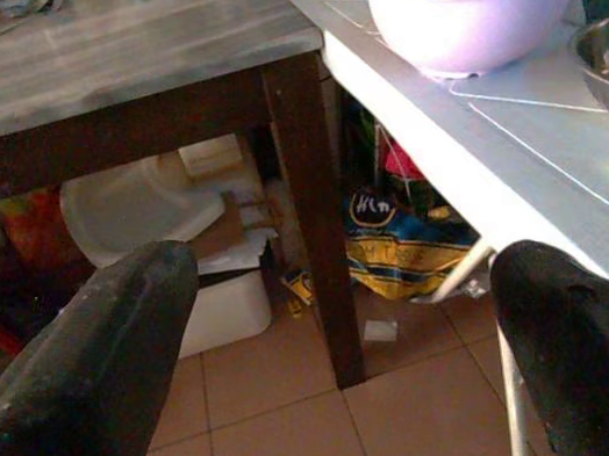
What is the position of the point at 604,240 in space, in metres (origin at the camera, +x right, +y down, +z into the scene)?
(0.124, 0.005, 0.192)

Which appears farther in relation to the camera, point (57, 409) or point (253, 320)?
point (253, 320)

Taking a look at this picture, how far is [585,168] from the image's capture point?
23.2 centimetres

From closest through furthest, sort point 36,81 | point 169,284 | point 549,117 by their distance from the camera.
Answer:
point 169,284 < point 549,117 < point 36,81

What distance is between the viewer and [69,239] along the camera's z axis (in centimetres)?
105.3

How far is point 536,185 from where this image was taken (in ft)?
0.747

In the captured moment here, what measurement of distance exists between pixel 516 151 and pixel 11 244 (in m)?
1.131

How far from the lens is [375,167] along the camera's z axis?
40.24 inches

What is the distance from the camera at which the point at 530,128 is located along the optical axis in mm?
269

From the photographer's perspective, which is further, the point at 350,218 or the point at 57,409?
the point at 350,218

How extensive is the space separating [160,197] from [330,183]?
0.545 m

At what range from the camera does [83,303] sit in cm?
7.0

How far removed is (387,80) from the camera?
0.356 m

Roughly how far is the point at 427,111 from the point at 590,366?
26.1cm

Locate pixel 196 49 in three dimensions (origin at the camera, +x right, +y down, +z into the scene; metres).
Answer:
(-0.111, -0.185, 0.496)

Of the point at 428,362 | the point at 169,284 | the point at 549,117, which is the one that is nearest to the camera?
the point at 169,284

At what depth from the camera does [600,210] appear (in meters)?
0.207

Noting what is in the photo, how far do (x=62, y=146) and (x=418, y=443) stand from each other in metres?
0.730

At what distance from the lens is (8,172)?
0.497 metres

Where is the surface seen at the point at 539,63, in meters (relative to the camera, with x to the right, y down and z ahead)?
(0.164, -0.115, 0.328)

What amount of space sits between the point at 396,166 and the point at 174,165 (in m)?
0.512

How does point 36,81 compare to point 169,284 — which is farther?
point 36,81
